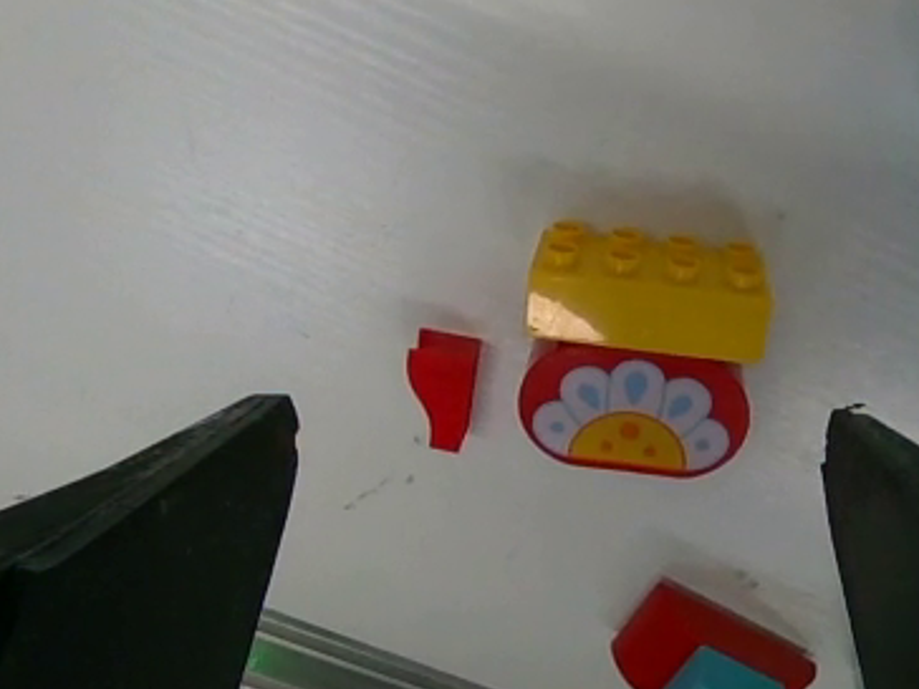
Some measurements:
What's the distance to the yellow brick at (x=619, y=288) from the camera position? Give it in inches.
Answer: 10.2
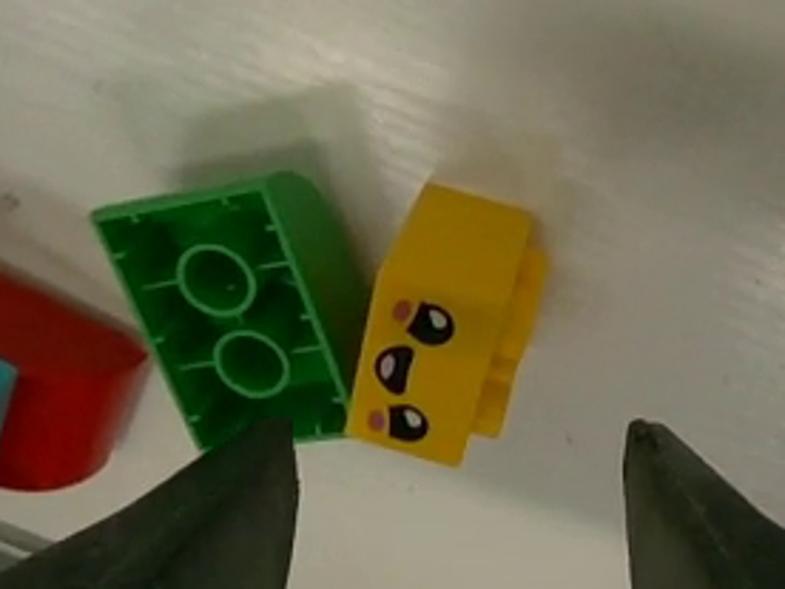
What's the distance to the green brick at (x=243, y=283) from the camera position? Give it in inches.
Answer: 7.2
